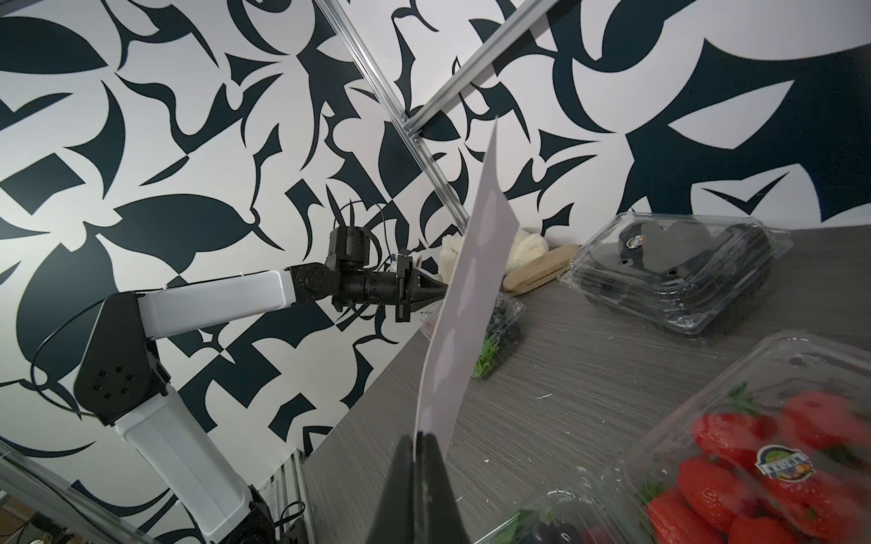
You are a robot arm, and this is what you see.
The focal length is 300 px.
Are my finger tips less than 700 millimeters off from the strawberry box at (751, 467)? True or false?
True
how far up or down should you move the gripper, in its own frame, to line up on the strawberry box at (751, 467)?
Down: 126 millimeters
